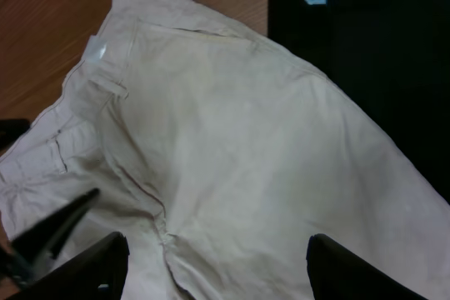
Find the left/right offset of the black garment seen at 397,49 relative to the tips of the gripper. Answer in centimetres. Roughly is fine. right: 16 centimetres
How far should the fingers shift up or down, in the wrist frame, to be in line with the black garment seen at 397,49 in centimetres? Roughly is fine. up: 5 centimetres
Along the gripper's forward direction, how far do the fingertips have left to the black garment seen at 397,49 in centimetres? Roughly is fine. 18 centimetres
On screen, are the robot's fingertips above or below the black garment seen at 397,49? below
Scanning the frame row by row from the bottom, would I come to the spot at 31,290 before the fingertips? yes
